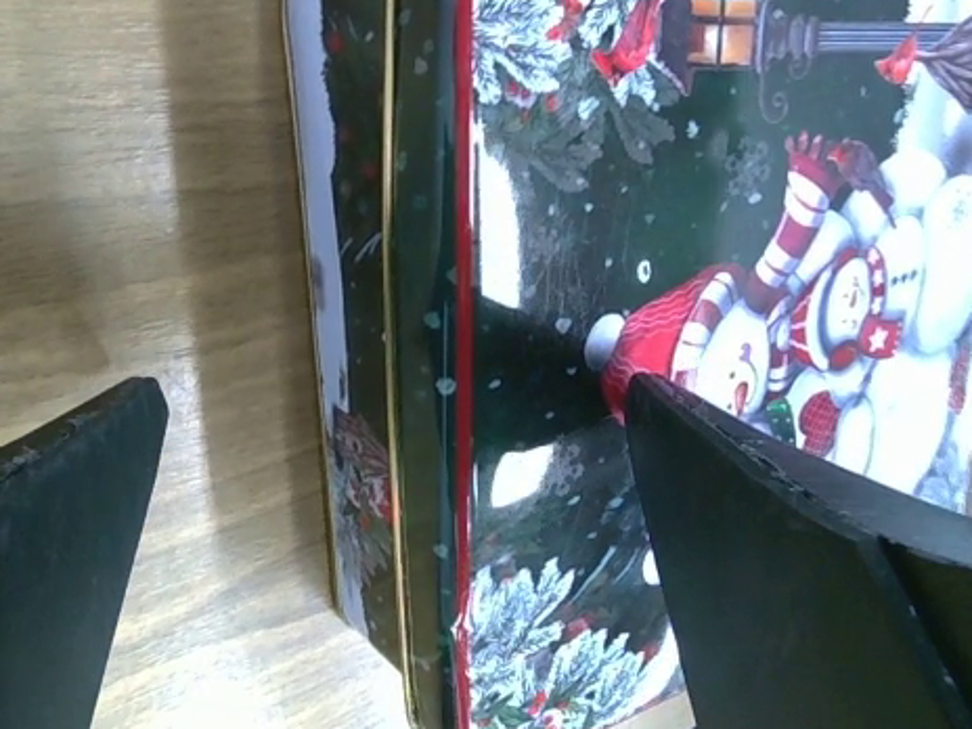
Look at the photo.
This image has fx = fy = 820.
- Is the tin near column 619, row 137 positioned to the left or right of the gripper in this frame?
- With the gripper as reference, the tin near column 619, row 137 sits to the right.
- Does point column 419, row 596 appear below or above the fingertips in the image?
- Point column 419, row 596 appears below the fingertips in the image.
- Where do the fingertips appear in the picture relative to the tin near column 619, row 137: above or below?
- The fingertips appear below the tin near column 619, row 137 in the picture.
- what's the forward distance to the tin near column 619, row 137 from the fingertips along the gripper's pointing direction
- The remaining forward travel before the fingers are even with the tin near column 619, row 137 is 19 millimetres.
